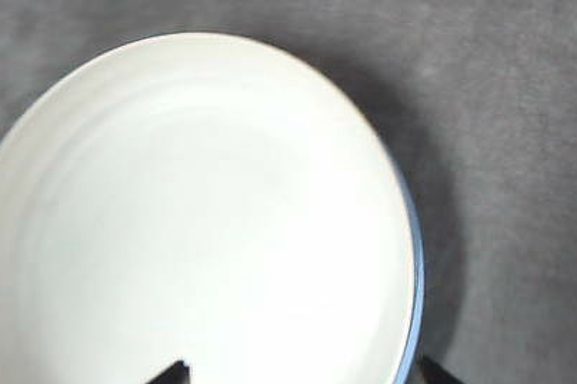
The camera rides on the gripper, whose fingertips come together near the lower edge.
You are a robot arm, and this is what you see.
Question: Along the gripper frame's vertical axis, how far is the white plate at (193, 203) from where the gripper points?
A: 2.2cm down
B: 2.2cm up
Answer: A: 2.2cm down

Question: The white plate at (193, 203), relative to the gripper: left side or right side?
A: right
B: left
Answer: B: left

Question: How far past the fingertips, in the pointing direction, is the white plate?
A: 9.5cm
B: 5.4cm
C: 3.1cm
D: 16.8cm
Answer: D: 16.8cm

